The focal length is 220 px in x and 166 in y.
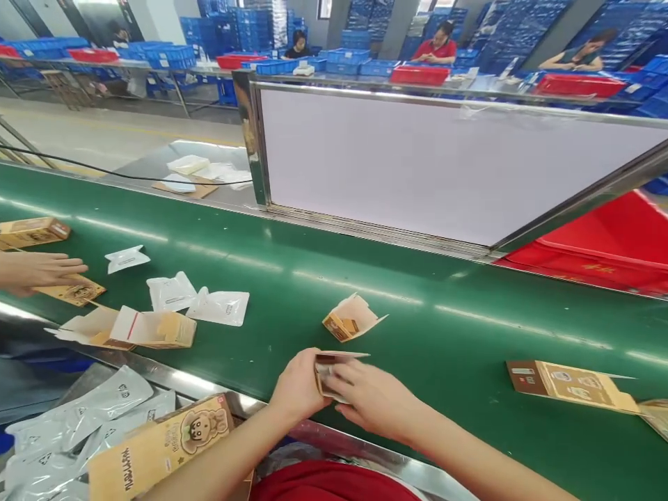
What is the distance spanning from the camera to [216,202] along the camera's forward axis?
0.823m

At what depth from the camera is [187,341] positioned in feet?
1.362

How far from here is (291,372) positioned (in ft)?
1.084

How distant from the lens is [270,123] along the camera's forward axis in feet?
1.941

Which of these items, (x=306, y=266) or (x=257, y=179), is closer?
(x=257, y=179)

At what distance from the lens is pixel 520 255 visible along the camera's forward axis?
796 millimetres

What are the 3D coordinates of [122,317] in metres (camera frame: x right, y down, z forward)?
(-0.366, 0.155, 0.320)

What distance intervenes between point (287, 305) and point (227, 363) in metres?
0.210

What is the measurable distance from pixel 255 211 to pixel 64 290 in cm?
61.1

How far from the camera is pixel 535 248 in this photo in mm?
757

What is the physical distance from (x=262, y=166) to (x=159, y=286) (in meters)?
0.530

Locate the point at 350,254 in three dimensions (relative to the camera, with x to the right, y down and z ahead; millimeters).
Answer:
(59, 23, 871)

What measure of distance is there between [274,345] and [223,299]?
7.51 inches

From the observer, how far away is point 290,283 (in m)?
0.601

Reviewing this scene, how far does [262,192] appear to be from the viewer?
2.332 ft

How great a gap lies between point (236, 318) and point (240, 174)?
858 millimetres

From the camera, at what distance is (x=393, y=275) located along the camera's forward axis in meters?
0.973

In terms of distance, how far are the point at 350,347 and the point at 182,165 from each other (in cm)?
121.3

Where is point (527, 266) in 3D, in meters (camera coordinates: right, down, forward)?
(0.610, 0.070, 0.838)
